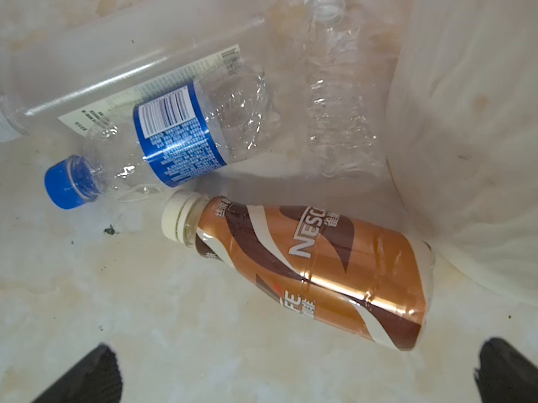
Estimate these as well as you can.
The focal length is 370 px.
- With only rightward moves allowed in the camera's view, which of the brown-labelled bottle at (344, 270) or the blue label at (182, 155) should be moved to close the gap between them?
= the blue label
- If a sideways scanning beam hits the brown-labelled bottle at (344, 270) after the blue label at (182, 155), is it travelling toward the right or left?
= right
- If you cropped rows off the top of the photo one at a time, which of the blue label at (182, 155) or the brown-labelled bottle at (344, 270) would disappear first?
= the blue label
